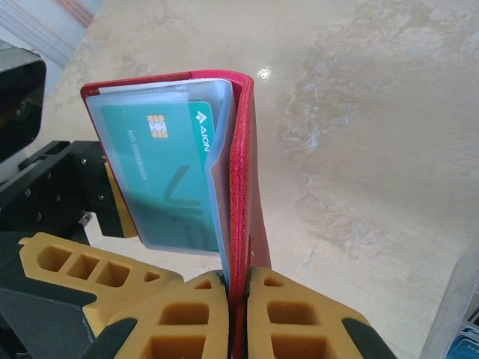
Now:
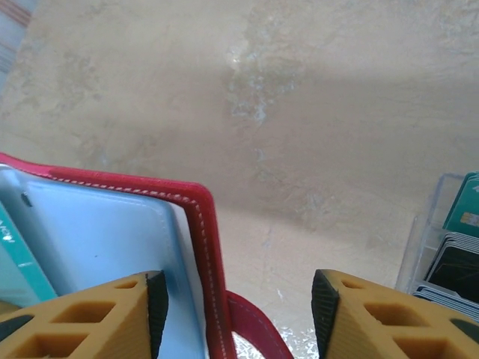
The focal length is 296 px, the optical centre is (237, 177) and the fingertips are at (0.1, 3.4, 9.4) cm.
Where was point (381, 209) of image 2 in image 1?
[424, 248]
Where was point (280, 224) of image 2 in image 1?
[323, 247]
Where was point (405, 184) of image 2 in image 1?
[450, 227]
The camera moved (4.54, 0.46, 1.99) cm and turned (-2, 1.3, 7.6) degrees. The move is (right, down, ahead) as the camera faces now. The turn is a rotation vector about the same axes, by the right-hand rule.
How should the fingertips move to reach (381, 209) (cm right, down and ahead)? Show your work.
Match in image 1: (424, 248)
Lens distortion: small
Without the rotation = (424, 248) rotated by (2, -1.3, -7.6) degrees = (420, 212)
Disparity in x = 420 - 381 = 39 px
Pixels from centre = 420 - 237 = 183 px
Depth = (focal length · move right - pixels from centre · move ahead) / disparity = (296 · 4.54 - 183 · 1.99) / 39 = (1343.84 - 364.17) / 39 = 979.67 / 39 = 25.1 cm
Right of the camera = (x - centre x) · depth / focal length = (381 - 237) · 25.1 / 296 = 12.2 cm
Down from the camera = (y - centre y) · depth / focal length = (209 - 177) · 25.1 / 296 = 2.7 cm
Offset = (right, down, depth) - fingertips = (12.2, 2.7, 25.1) - (0.1, 3.4, 9.4) = (12.1, -0.7, 15.7) cm
Between the fingers? no
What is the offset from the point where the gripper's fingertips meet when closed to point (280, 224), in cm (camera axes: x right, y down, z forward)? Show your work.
Match in image 1: (323, 247)
Lens distortion: small
Without the rotation = (323, 247) rotated by (2, -1.3, -7.6) degrees = (323, 224)
Disparity in x = 323 - 280 = 43 px
Pixels from centre = 323 - 237 = 86 px
Depth = (focal length · move right - pixels from centre · move ahead) / disparity = (296 · 4.54 - 86 · 1.99) / 43 = (1343.84 - 171.14) / 43 = 1172.7 / 43 = 27.3 cm
Right of the camera = (x - centre x) · depth / focal length = (280 - 237) · 27.3 / 296 = 4.0 cm
Down from the camera = (y - centre y) · depth / focal length = (224 - 177) · 27.3 / 296 = 4.3 cm
Offset = (right, down, depth) - fingertips = (4.0, 4.3, 27.3) - (0.1, 3.4, 9.4) = (3.9, 0.9, 17.9) cm
Between the fingers? no
